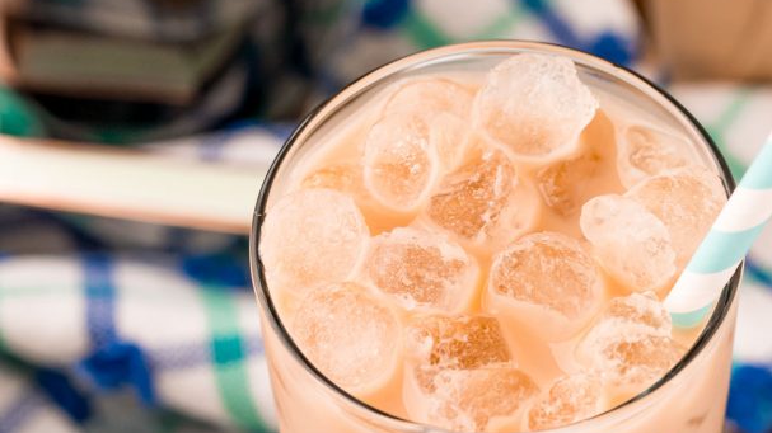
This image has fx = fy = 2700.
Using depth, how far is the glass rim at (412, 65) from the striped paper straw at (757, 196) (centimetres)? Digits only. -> 8.7
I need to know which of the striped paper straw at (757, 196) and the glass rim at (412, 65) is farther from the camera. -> glass rim
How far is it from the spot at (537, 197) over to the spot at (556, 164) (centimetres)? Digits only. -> 0.7
